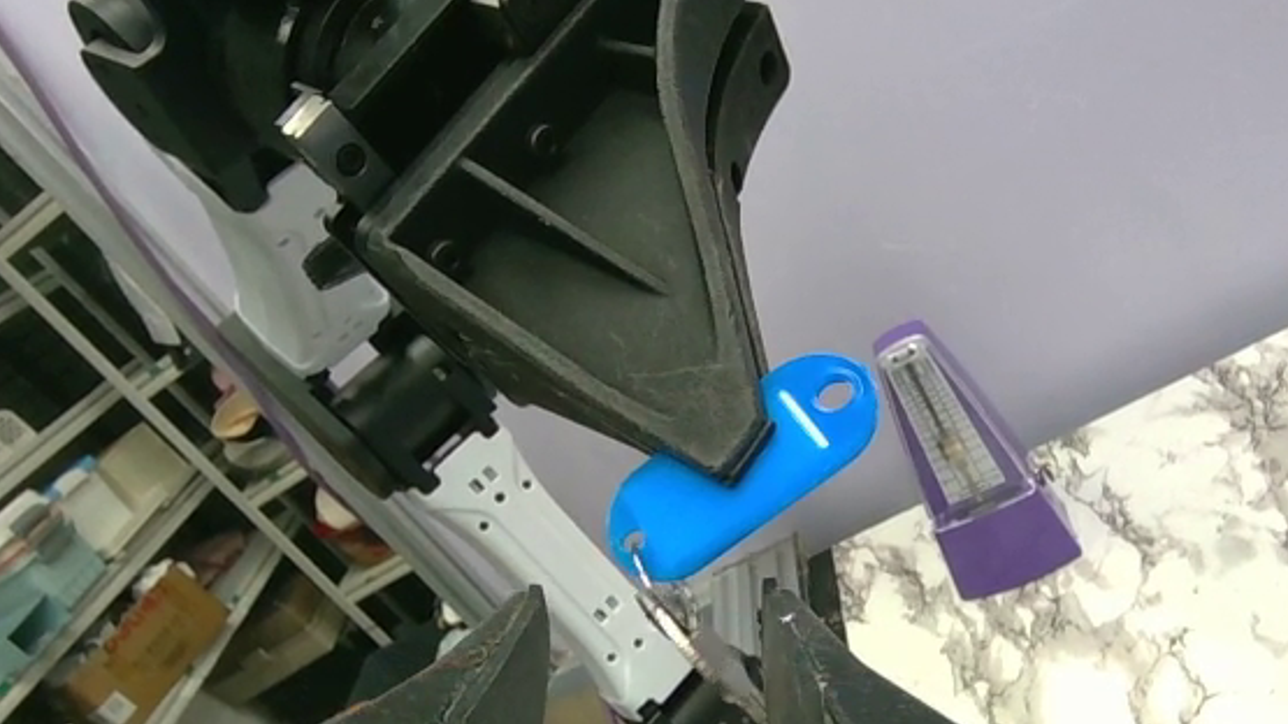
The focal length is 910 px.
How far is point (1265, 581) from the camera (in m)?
0.56
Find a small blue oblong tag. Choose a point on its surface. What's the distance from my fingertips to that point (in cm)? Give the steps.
Where the fingertips would meet: at (653, 608), depth ≈ 14.9 cm
Small blue oblong tag: at (676, 516), depth ≈ 14.1 cm
Forward = object depth − fingertip depth = 14.1 − 14.9 = -0.8 cm
Right of the fingertips ≈ 0.4 cm
Down from the fingertips ≈ -1.5 cm
Straight-line distance = √(forward² + right² + down²) = √((-0.8)² + 0.4² + (-1.5)²) = 1.7 cm
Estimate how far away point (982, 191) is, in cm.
70.0
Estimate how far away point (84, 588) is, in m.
2.09
